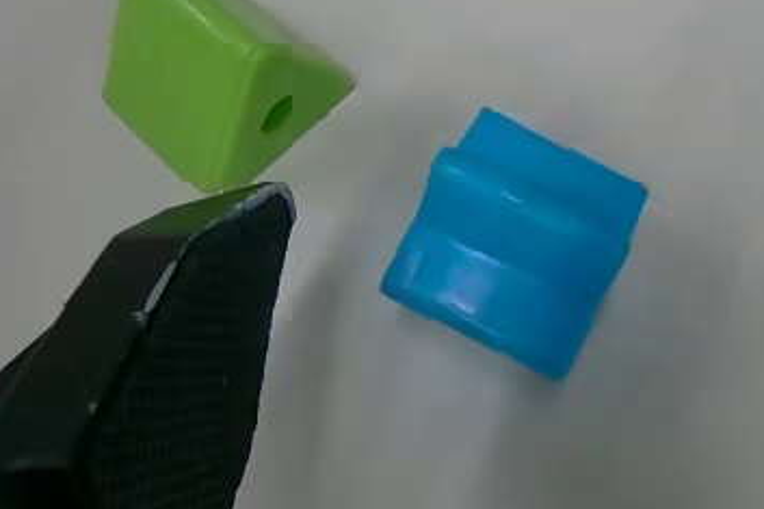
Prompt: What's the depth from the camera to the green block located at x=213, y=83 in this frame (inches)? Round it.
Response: Roughly 5 inches.

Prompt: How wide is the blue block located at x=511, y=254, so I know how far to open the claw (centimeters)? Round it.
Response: Roughly 3 centimeters.

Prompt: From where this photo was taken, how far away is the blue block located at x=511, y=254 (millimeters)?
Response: Roughly 118 millimeters.

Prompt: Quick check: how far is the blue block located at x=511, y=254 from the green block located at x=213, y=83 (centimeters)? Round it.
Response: Roughly 5 centimeters.

